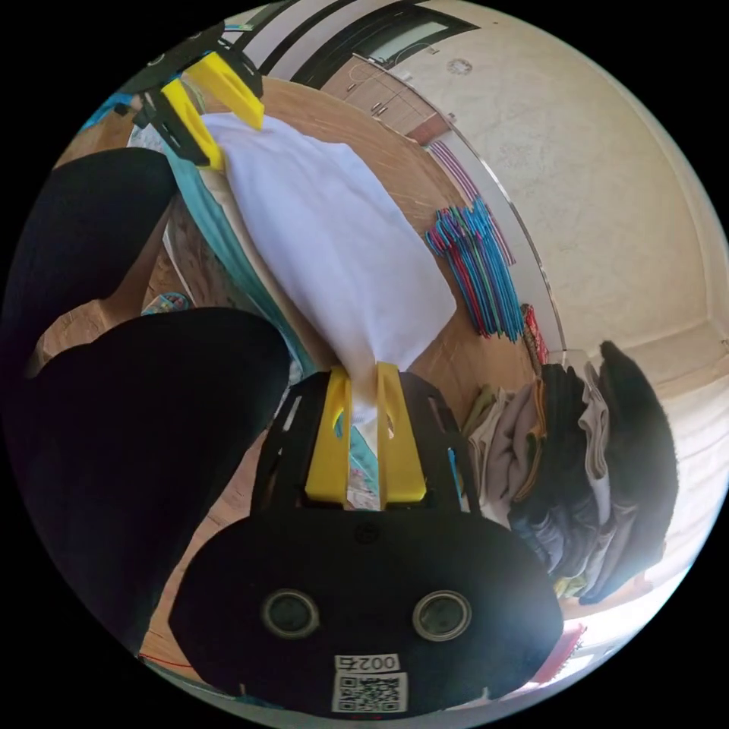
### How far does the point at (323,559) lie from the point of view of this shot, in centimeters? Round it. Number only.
4

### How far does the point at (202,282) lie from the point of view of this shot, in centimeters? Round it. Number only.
26

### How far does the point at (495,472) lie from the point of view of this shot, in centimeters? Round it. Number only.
28

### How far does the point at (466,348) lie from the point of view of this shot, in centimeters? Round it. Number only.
49

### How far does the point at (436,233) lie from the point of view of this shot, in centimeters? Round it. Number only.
44

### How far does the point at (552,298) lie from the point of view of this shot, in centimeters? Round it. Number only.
148

